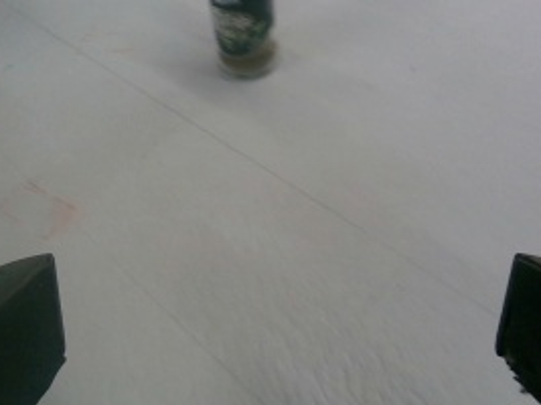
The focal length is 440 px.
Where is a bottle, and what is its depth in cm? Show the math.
Location: (246, 39)
Edges: (218, 40), (270, 35)
Size in pixels = √((270 - 218)² + (40 - 35)²) = 52 px
True size ≈ 3.1 cm
Depth = focal length × true size / size in pixels = 440 × 3.1 / 52 = 26.2 cm
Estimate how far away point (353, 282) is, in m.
0.199
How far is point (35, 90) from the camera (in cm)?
30.3
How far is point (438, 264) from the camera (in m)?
0.199
